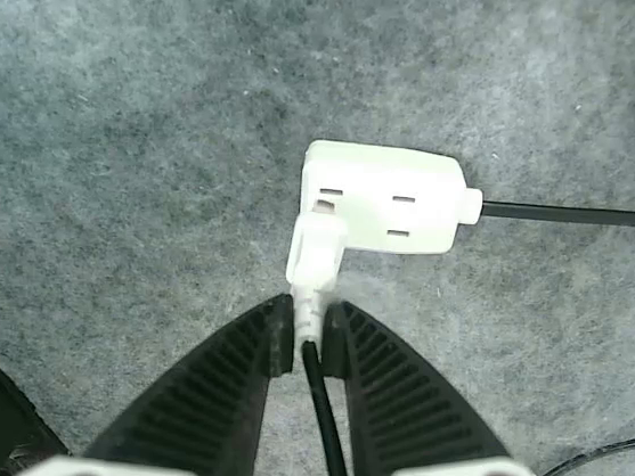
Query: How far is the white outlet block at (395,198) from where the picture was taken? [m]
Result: about 0.151m
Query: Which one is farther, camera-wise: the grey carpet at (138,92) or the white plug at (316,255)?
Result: the grey carpet
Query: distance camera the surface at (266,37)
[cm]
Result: about 15.1cm
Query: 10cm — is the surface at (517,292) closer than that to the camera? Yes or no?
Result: no
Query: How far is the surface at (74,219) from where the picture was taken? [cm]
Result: about 18.8cm
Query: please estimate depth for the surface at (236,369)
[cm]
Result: about 10.4cm
